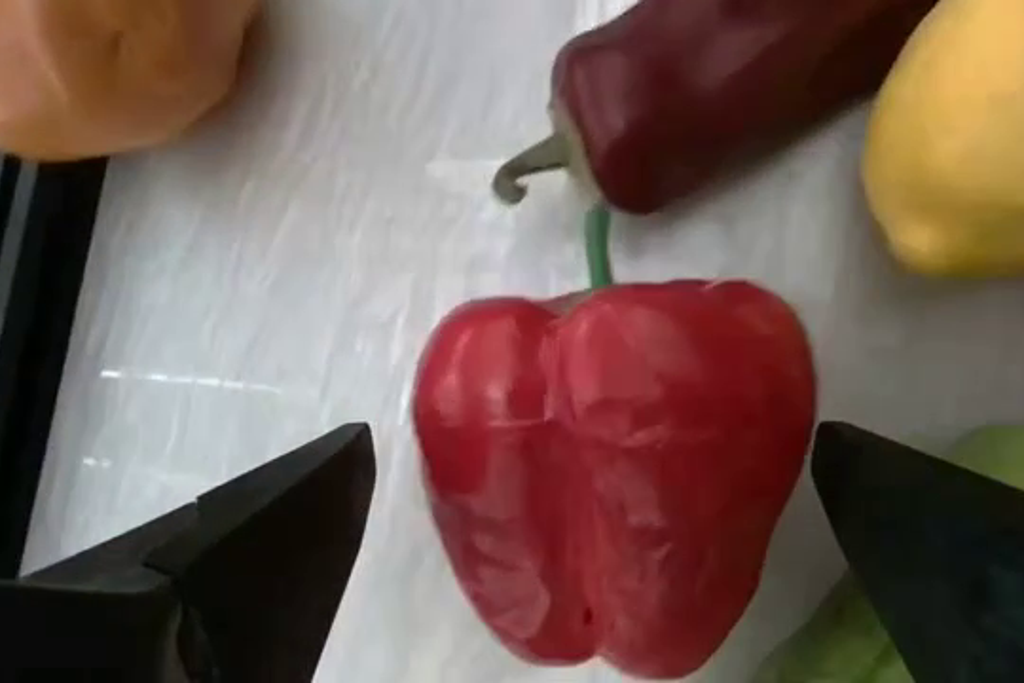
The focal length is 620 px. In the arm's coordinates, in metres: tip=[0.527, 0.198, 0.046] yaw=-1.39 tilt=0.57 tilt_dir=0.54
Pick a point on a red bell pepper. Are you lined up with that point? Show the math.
Red bell pepper: pixel (617, 465)
Spot straight below the gripper: (594, 454)
Offset right in the image ≈ 0.007 m
Offset up in the image ≈ -0.001 m
Image right, in the arm's axes = (cos(yaw), sin(yaw)) = (cos(-1.39), sin(-1.39)) = (0.180, -0.984)
Image up, in the arm's axes = (-sin(yaw), cos(yaw)) = (0.984, 0.180)
Move = offset right × image right + offset up × image up = 0.007 × (0.180, -0.984) + (-0.001) × (0.984, 0.180) = (0.000, -0.007) m
Target = tip + move = (0.527, 0.198) + (0.000, -0.007) = (0.527, 0.191) m
Length of the move = √(0.000² + (-0.007)²) = 0.007 m
Lined up (within 0.02 m)? 0.007 < 0.02, so yes
